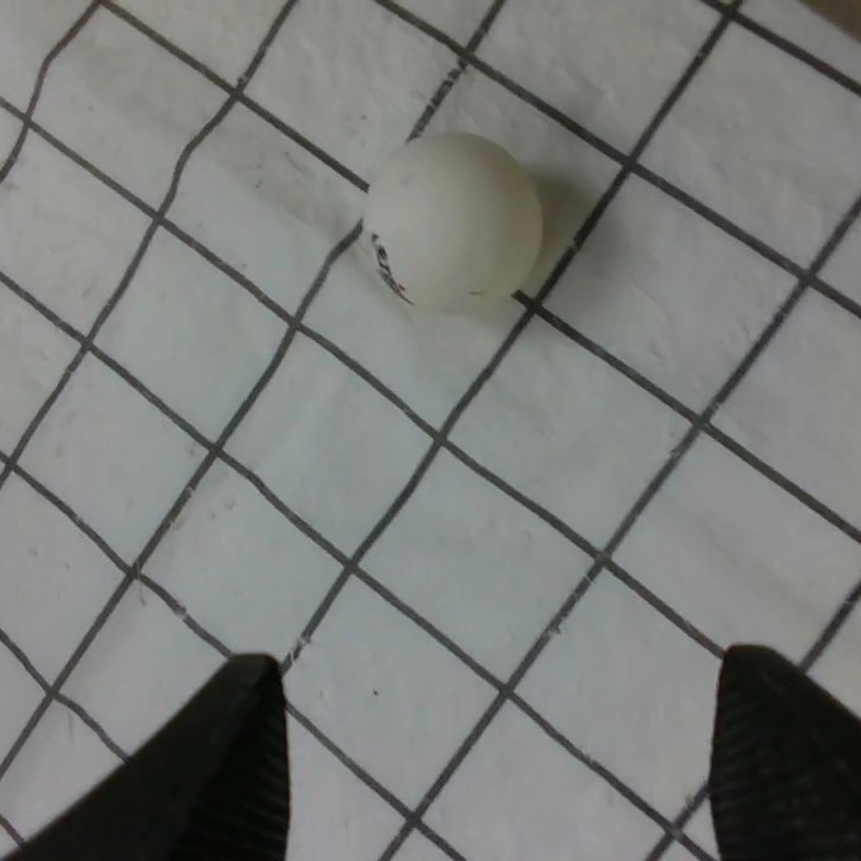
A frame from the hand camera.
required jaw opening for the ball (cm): 4
